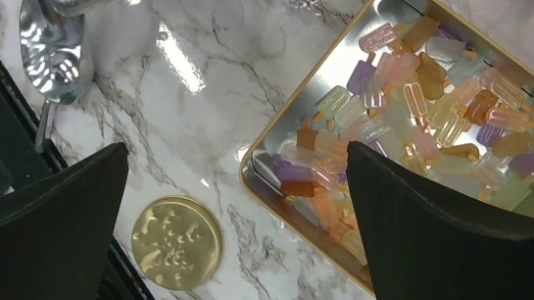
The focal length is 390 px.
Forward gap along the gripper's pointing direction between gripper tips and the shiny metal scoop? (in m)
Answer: 0.152 m
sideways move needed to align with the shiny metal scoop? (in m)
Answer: 0.156 m to the left
